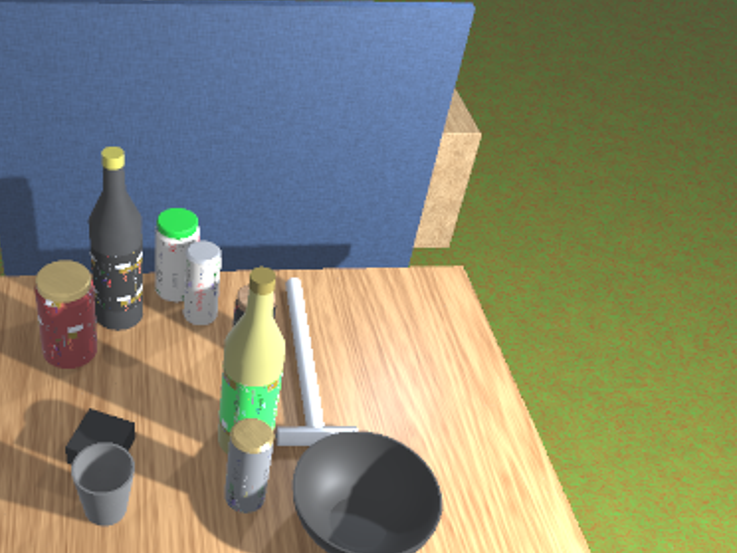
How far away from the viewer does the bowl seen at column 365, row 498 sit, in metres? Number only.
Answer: 1.16
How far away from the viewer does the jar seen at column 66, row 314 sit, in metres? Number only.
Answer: 1.15
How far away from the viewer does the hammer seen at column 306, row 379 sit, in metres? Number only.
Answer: 1.27
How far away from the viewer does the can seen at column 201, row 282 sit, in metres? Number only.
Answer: 1.28
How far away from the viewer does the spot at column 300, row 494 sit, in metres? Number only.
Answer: 1.10
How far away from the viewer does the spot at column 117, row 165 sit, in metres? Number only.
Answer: 1.14
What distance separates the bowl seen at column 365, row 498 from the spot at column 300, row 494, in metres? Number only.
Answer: 0.10
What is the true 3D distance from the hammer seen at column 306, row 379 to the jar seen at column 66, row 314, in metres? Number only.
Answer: 0.35
